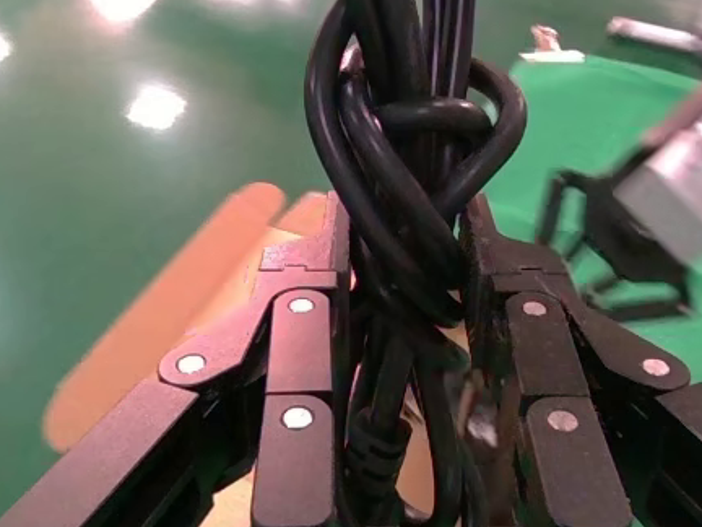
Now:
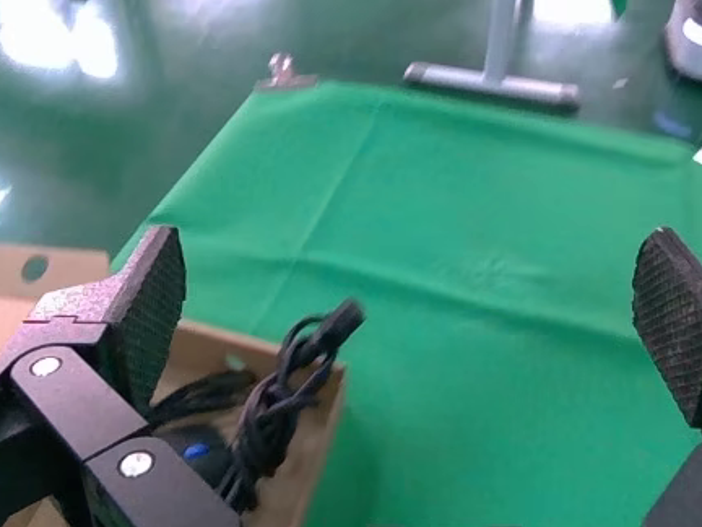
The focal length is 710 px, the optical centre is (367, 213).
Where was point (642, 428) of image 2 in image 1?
out of view
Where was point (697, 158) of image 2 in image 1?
out of view
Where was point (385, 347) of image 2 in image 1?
[667, 326]
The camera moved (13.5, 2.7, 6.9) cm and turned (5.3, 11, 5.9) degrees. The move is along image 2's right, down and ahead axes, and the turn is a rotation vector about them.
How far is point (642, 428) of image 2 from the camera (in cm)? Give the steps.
Same point in image 1: out of view, so can't triangulate
Depth ≈ 51.5 cm
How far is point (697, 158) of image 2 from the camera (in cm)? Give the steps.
Same point in image 1: out of view, so can't triangulate
Depth ≈ 76.5 cm
